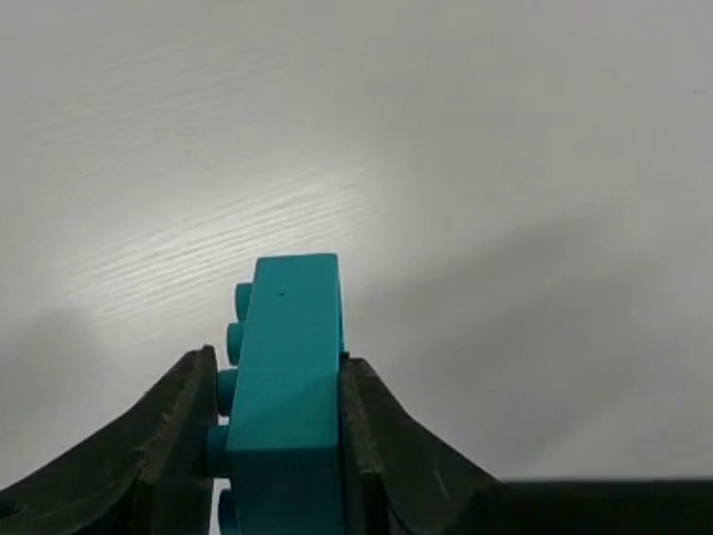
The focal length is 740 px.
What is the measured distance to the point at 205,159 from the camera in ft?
1.18

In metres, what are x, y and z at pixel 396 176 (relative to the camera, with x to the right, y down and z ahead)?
(0.021, -0.050, 0.413)

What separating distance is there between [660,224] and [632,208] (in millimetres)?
28

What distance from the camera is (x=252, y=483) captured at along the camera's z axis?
12.1 cm

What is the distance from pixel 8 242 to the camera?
0.31 m

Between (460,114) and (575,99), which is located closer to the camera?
(460,114)

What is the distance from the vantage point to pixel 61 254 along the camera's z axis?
325 millimetres

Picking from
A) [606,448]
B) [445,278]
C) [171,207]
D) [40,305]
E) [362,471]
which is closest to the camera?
[362,471]

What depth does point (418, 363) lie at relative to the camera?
0.41 m

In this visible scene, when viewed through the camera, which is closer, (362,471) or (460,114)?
(362,471)

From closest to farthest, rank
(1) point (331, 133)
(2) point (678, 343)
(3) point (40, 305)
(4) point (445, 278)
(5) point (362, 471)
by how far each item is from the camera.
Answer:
(5) point (362, 471) < (3) point (40, 305) < (1) point (331, 133) < (4) point (445, 278) < (2) point (678, 343)

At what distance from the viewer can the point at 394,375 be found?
40.2cm

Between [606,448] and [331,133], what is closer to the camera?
[331,133]

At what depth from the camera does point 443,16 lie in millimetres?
437

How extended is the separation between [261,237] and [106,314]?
0.281ft

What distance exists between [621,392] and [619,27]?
0.24 meters

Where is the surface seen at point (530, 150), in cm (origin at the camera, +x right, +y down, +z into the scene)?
(10.6, -7.2, 46.1)

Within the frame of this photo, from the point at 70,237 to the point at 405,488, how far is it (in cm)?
28.4

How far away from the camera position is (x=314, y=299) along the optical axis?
0.16 m

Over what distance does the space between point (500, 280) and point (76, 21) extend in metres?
0.27

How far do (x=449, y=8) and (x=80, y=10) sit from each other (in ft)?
0.69

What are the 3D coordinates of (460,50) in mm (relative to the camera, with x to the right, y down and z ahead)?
(61, -128, 441)

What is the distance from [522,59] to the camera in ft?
1.52
